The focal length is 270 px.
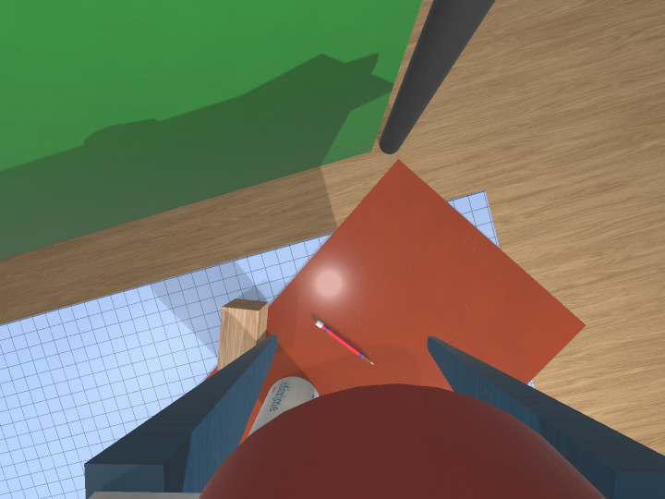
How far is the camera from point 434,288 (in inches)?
14.20

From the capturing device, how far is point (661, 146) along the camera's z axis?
1082 millimetres

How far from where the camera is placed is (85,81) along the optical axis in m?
0.380

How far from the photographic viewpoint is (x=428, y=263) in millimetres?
359

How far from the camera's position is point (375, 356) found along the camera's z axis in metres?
0.369

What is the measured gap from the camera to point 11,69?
0.332 meters

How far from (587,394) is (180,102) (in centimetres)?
175.7

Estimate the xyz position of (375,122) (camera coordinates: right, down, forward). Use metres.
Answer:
(0.132, -0.390, 0.827)

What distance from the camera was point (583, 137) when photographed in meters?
1.093

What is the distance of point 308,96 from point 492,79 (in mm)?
944

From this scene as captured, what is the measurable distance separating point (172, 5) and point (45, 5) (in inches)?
4.62

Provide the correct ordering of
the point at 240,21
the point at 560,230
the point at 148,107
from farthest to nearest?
1. the point at 560,230
2. the point at 148,107
3. the point at 240,21

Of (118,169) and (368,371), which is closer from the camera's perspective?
(368,371)

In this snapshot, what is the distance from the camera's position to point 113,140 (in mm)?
542

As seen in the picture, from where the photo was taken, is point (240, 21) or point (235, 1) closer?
point (235, 1)

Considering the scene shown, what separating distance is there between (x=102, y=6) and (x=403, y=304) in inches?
19.09

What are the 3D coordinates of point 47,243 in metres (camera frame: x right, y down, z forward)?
(-1.242, -0.026, 1.173)
